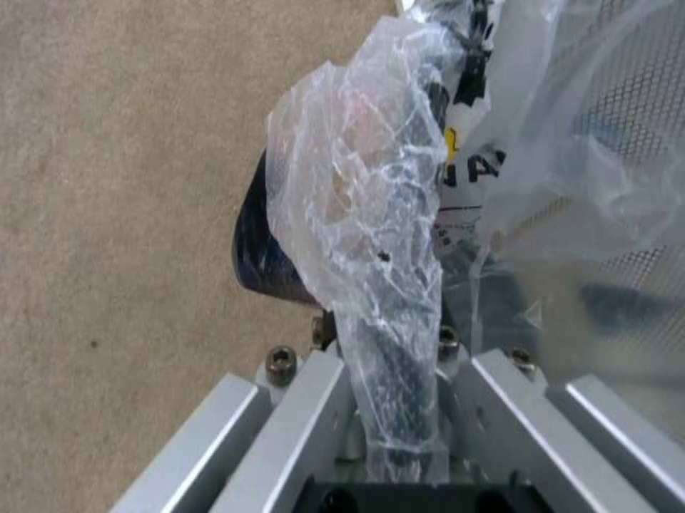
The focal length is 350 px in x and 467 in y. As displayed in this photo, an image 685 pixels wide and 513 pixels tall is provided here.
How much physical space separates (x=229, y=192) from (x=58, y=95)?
24.7 cm

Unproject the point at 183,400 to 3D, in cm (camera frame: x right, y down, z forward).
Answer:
(-18.7, 12.5, 40.5)

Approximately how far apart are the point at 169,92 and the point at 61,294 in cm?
23.7

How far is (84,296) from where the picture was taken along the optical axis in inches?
15.59

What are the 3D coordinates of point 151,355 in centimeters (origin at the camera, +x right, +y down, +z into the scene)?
(-22.4, 8.6, 40.4)

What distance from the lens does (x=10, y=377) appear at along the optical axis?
36.7 cm

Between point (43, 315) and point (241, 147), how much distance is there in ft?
0.892

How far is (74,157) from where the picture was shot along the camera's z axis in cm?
43.8

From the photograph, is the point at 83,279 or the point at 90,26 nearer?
the point at 83,279

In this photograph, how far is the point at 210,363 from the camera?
0.419 metres

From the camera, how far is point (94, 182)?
0.434 meters

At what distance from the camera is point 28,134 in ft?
1.443

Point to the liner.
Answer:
(371,214)

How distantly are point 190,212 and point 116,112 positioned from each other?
14.7cm

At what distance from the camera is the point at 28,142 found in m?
0.437

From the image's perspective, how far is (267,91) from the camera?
0.503 meters

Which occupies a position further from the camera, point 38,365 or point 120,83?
point 120,83
